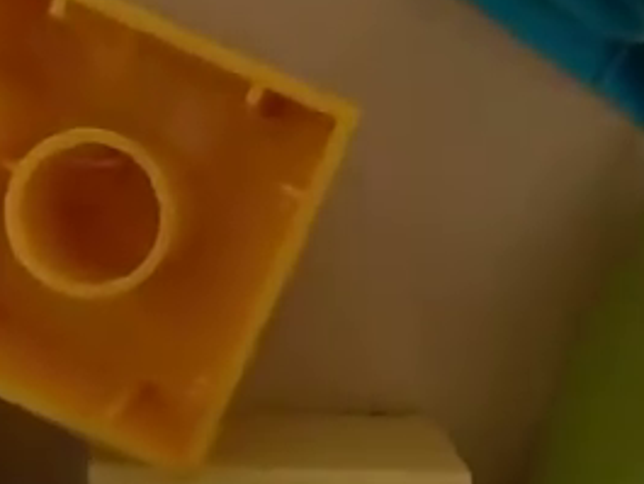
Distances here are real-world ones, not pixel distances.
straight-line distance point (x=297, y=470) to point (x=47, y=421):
4 cm
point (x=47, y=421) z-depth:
10 cm
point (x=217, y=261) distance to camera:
8 cm
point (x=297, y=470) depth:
8 cm
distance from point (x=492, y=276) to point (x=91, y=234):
4 cm
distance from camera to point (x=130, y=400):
8 cm
